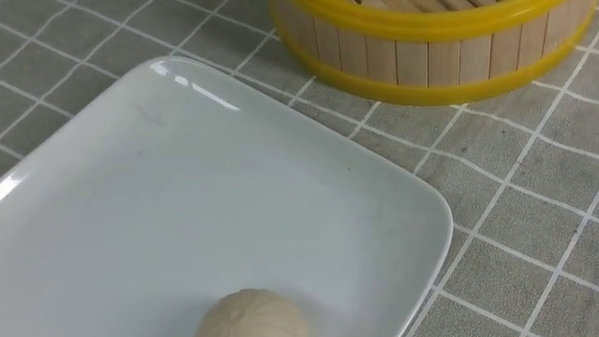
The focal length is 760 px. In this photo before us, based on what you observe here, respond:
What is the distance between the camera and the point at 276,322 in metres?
0.346

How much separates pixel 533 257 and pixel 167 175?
0.698 feet

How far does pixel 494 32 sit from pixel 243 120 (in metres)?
0.156

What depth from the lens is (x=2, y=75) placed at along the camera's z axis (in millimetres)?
533

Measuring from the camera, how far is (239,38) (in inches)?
20.66

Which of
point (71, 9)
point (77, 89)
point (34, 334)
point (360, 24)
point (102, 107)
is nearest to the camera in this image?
point (34, 334)

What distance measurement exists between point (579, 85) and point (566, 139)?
44mm

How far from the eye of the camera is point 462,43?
1.396ft

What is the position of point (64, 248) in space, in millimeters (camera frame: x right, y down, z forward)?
(-128, 45, 431)

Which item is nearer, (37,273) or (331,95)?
(37,273)

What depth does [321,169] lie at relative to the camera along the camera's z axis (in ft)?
1.434

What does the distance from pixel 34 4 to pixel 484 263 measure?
37.9 centimetres

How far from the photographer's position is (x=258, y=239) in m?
0.416

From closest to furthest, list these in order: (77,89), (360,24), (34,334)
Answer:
(34,334) → (360,24) → (77,89)

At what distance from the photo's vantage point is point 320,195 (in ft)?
1.401

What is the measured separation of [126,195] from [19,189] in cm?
6.1

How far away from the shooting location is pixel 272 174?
44.2cm

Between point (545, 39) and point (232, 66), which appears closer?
point (545, 39)

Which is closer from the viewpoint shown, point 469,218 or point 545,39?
point 469,218

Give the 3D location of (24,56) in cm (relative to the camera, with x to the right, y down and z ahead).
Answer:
(-18.4, -7.4, 54.1)

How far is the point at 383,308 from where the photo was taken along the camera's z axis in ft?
1.224

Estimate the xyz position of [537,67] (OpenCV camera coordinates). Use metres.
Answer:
(0.144, -0.061, 0.459)
